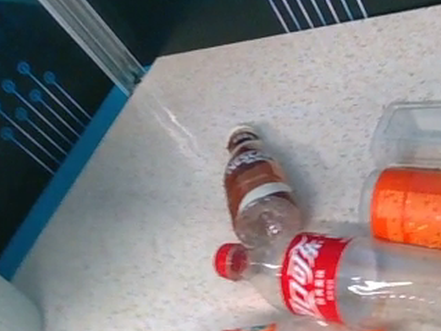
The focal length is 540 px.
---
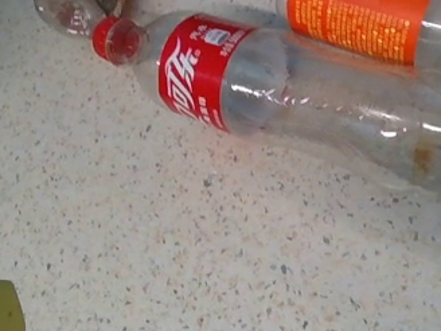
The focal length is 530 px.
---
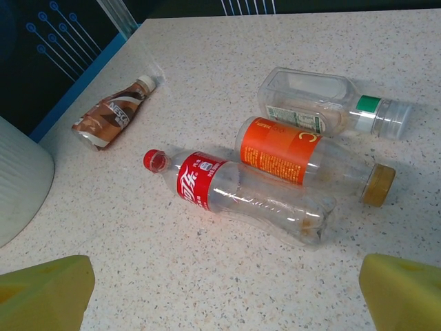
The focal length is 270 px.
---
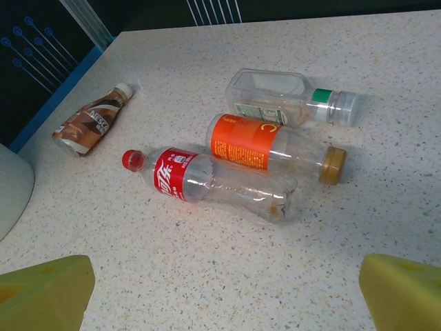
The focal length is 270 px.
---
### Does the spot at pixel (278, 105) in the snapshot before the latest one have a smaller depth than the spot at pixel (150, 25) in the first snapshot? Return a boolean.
True

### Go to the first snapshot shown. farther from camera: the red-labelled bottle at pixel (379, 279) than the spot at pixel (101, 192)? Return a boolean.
False

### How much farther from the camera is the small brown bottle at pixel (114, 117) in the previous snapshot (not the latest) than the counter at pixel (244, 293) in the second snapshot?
0.160 m

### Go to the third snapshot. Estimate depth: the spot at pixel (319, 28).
0.439 m

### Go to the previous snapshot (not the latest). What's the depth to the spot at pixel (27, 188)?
0.428 m

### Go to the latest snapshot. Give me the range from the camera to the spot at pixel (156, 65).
0.567 m

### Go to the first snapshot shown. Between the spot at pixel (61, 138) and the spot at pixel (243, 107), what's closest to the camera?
The spot at pixel (243, 107)

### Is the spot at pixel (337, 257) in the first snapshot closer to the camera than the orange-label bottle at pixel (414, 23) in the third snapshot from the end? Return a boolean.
False

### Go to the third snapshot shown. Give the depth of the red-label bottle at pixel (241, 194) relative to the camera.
0.283 m

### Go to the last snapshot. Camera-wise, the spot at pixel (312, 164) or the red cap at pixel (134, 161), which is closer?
The spot at pixel (312, 164)

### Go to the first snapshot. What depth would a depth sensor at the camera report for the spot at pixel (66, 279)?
0.626 m

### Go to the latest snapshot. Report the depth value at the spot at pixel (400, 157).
0.293 m

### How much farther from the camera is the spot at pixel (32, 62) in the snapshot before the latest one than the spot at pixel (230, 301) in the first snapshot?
0.111 m

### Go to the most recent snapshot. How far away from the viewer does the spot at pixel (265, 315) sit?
0.257 m

